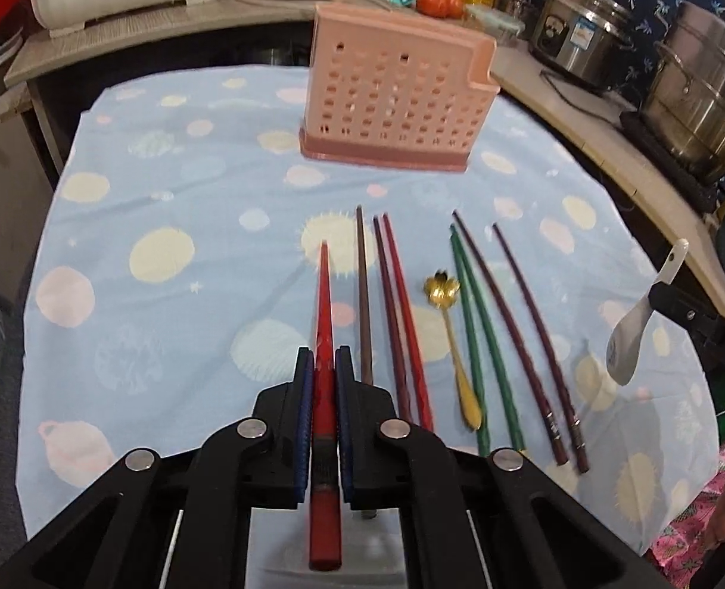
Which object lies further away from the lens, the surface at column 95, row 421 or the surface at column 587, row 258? surface at column 587, row 258
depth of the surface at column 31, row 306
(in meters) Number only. 0.179
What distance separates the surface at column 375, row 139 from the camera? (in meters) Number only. 0.336
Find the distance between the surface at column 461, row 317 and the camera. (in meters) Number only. 0.274
